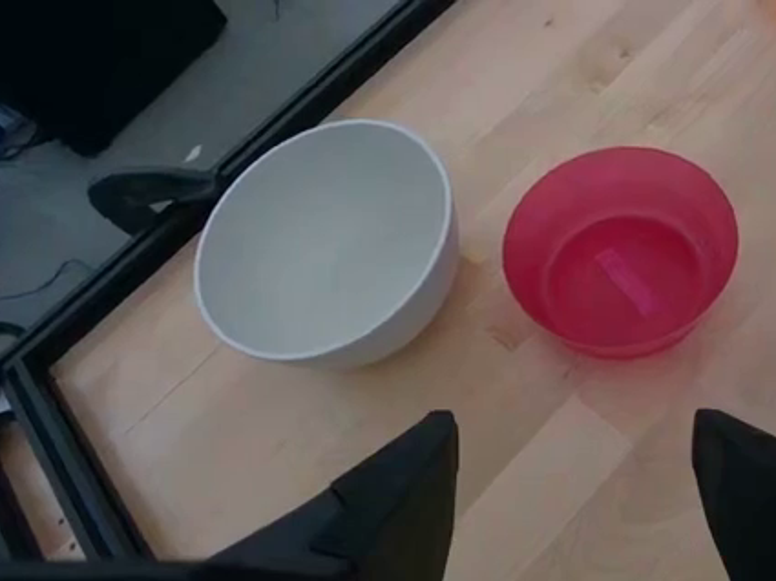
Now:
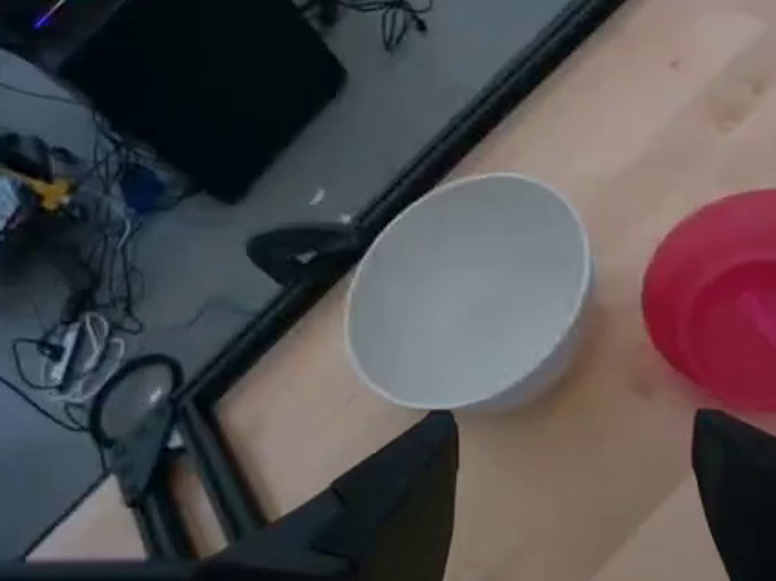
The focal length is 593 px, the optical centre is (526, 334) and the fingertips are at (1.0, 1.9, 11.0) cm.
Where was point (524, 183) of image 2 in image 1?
[387, 130]
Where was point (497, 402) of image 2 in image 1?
[354, 353]
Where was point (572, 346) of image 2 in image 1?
[434, 298]
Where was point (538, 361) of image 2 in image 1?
[392, 308]
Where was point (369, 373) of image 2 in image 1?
[220, 324]
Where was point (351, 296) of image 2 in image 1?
[202, 244]
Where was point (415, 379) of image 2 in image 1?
[267, 328]
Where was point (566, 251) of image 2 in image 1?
[429, 201]
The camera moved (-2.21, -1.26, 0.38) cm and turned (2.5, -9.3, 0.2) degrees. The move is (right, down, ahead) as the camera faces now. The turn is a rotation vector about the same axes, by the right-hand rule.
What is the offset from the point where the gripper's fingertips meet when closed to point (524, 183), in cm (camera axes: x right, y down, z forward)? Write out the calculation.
In image 1: (387, 130)
Lens distortion: small
Without the rotation = (387, 130) rotated by (-2.5, 9.3, -0.2) degrees = (486, 163)
Disparity in x = 486 - 524 = -38 px
Pixels from centre = 486 - 526 = -40 px
Depth = (focal length * move right - pixels from centre * move ahead) / disparity = (593 * (-2.21) - (-40) * 0.38) / (-38) = (-1310.53 - (-15.2)) / (-38) = -1295.33 / (-38) = 34.1 cm
Right of the camera = (x - centre x) * depth / focal length = (524 - 526) * 34.1 / 593 = -0.1 cm
Down from the camera = (y - centre y) * depth / focal length = (183 - 334) * 34.1 / 593 = -8.7 cm
Offset = (right, down, depth) - fingertips = (-0.1, -8.7, 34.1) - (1.0, 1.9, 11.0) = (-1.1, -10.6, 23.1) cm
Would closing now pinch that exact spot? no
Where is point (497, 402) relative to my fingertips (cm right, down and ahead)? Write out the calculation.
In image 1: (354, 353)
Lens distortion: small
Without the rotation = (354, 353) rotated by (-2.5, 9.3, -0.2) degrees = (454, 378)
Disparity in x = 454 - 497 = -43 px
Pixels from centre = 454 - 526 = -72 px
Depth = (focal length * move right - pixels from centre * move ahead) / disparity = (593 * (-2.21) - (-72) * 0.38) / (-43) = (-1310.53 - (-27.36)) / (-43) = -1283.17 / (-43) = 29.8 cm
Right of the camera = (x - centre x) * depth / focal length = (497 - 526) * 29.8 / 593 = -1.5 cm
Down from the camera = (y - centre y) * depth / focal length = (402 - 334) * 29.8 / 593 = 3.4 cm
Offset = (right, down, depth) - fingertips = (-1.5, 3.4, 29.8) - (1.0, 1.9, 11.0) = (-2.5, 1.5, 18.8) cm
Would closing now pinch that exact spot? no
